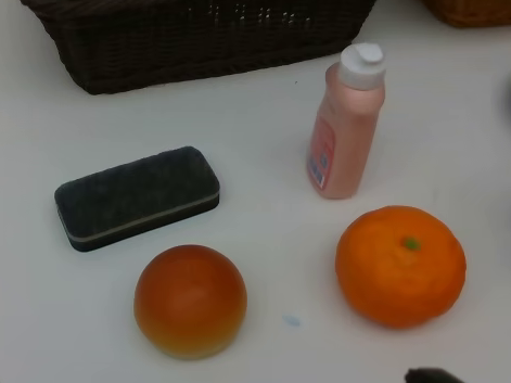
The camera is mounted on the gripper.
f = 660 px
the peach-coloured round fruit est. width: 6.1cm
